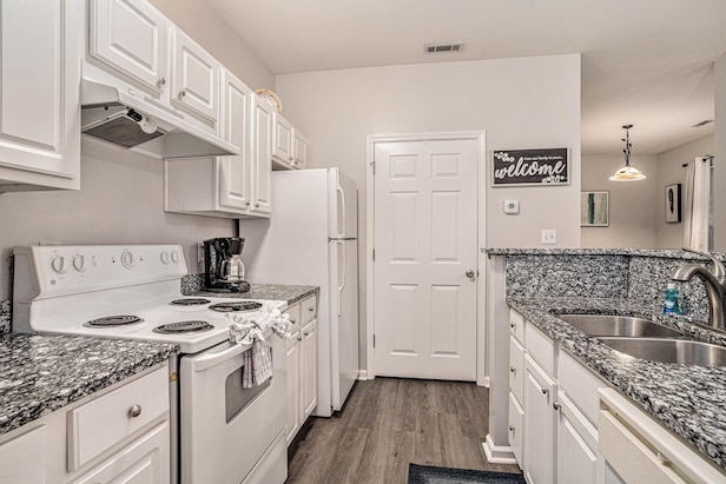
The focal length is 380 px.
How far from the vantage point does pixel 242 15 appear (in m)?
2.60

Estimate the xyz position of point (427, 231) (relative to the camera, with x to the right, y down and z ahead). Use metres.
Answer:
(0.56, -0.09, 3.31)

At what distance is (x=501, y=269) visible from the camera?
2.08 meters

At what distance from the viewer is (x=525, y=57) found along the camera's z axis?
3192 millimetres

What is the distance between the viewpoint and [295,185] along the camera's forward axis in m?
2.56

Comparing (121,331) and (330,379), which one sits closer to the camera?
(121,331)

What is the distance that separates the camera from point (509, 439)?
2.03 m

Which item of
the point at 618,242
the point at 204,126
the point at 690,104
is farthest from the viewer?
the point at 618,242

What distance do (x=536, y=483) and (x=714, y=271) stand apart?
106cm

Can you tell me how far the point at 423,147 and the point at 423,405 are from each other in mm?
2087

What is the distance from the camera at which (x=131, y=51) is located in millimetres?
1410

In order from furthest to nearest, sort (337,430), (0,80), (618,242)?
(618,242), (337,430), (0,80)

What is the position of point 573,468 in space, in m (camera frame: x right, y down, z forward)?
(0.66, 0.71, 1.21)

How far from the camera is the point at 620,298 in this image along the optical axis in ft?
6.60

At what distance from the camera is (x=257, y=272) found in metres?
2.60

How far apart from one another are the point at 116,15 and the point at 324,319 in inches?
74.3

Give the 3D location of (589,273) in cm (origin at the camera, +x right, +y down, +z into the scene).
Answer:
(121, 17, 205)

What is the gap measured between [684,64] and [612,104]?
3.16ft

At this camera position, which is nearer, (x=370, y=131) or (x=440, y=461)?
(x=440, y=461)

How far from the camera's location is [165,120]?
4.44ft

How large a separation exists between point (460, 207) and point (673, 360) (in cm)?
209

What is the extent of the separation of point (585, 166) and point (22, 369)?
7328 millimetres
